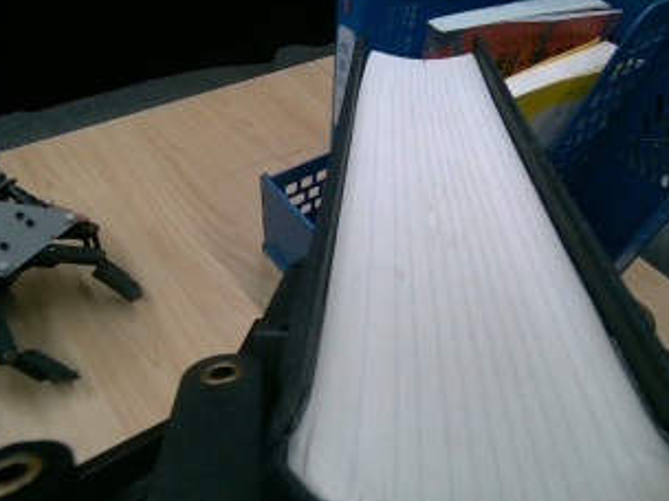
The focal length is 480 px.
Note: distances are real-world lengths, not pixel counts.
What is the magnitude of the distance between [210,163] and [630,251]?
43.3 cm

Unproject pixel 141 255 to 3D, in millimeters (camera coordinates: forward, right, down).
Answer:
(467, -179, 5)

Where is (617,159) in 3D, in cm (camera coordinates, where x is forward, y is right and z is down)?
(39.9, 25.1, -8.1)

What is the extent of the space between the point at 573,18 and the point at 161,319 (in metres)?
0.401

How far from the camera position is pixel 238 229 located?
0.495 meters

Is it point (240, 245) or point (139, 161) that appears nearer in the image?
point (240, 245)

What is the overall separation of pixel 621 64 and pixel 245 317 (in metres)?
0.353

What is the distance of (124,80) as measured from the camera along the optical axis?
147.1 cm

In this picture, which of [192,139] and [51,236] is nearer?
[51,236]

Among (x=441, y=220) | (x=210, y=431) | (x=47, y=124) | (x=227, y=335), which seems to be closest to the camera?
(x=210, y=431)

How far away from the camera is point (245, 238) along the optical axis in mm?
489

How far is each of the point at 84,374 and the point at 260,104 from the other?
38.9 cm

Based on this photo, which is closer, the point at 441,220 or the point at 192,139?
the point at 441,220

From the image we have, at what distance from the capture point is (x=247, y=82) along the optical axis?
2.173 feet

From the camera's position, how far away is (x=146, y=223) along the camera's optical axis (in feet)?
1.619

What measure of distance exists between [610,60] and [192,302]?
377mm

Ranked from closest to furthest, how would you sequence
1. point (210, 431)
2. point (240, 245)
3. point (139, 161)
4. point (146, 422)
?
1. point (210, 431)
2. point (146, 422)
3. point (240, 245)
4. point (139, 161)

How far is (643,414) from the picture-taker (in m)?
0.063

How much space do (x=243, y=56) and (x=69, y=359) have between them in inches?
56.26

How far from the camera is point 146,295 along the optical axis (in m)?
0.441

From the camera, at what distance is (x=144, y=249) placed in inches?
18.59

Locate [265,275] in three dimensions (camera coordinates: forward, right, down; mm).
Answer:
(462, -64, 24)

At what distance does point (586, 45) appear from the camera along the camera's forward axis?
337mm
